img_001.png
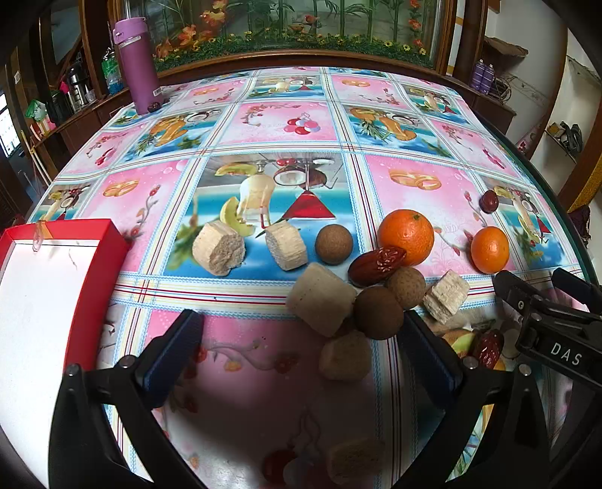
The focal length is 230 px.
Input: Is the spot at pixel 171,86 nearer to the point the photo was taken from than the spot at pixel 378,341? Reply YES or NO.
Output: NO
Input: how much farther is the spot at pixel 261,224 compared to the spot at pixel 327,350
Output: 5.7 centimetres
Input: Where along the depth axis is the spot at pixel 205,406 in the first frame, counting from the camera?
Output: 8.4 centimetres
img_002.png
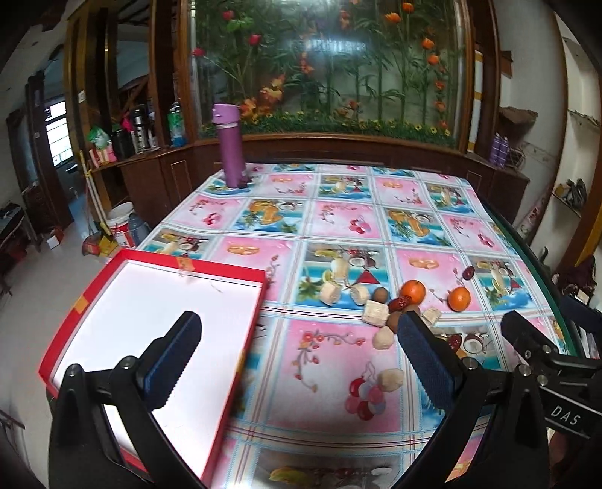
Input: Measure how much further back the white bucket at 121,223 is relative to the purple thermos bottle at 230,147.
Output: 91.2 centimetres
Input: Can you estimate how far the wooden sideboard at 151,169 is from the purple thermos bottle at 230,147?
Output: 112.8 centimetres
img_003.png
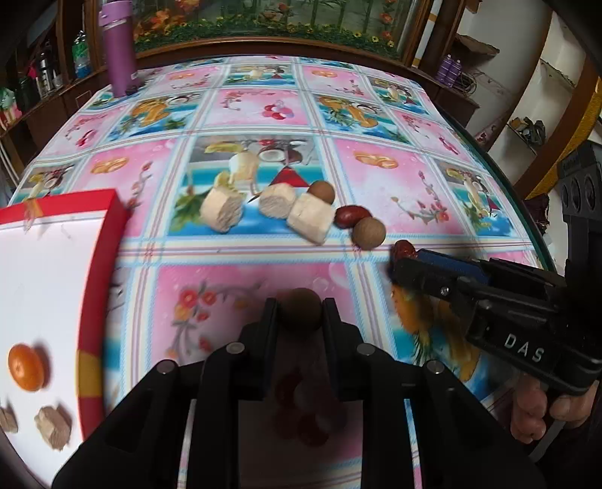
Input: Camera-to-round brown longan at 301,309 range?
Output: 10.8 centimetres
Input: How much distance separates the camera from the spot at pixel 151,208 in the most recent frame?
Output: 15.1 centimetres
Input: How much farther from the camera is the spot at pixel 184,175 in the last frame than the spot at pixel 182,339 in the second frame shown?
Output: 9.0 centimetres
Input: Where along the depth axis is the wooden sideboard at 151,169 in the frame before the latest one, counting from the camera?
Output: 124.3 centimetres
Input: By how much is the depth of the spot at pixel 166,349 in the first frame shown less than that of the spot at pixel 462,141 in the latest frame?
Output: 26.9 centimetres
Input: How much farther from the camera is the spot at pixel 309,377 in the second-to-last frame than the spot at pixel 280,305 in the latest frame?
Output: 8.6 centimetres
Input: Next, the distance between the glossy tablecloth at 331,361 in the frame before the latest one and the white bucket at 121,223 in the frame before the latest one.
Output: 188.6 centimetres
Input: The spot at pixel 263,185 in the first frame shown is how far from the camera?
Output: 17.1 centimetres
